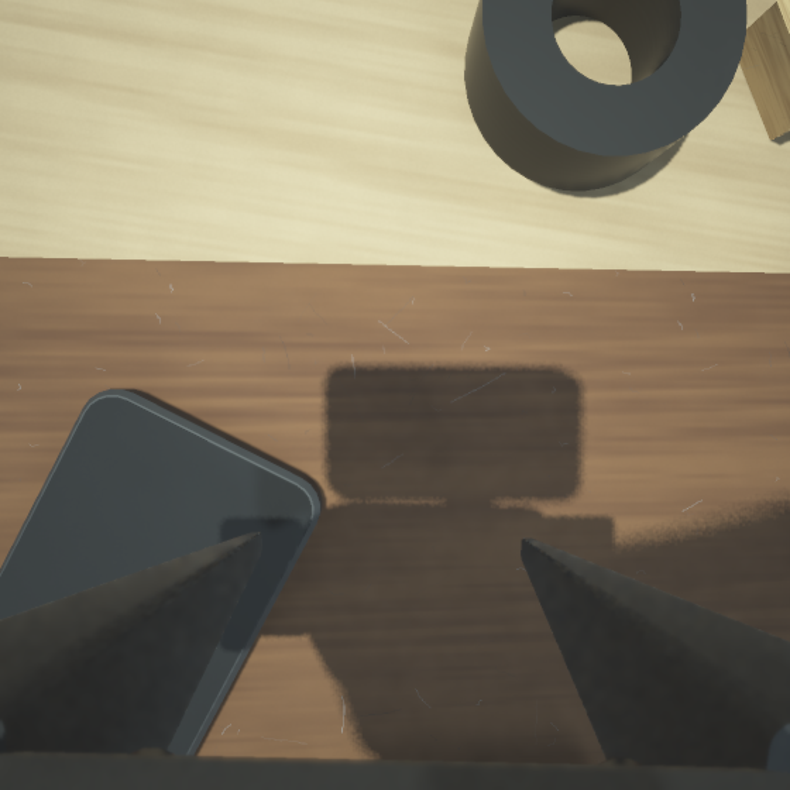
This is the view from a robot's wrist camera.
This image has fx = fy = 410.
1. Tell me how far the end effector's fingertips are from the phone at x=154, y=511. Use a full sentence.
The phone at x=154, y=511 lies roughly 6.4 centimetres from the fingertips.
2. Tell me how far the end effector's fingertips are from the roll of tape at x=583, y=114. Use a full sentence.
The roll of tape at x=583, y=114 lies roughly 11.5 centimetres from the fingertips.
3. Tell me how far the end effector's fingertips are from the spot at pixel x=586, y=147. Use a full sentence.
The spot at pixel x=586, y=147 lies roughly 10.8 centimetres from the fingertips.
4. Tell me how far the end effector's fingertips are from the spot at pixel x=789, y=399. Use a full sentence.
The spot at pixel x=789, y=399 lies roughly 12.9 centimetres from the fingertips.
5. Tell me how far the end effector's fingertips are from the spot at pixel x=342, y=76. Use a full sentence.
The spot at pixel x=342, y=76 lies roughly 12.7 centimetres from the fingertips.
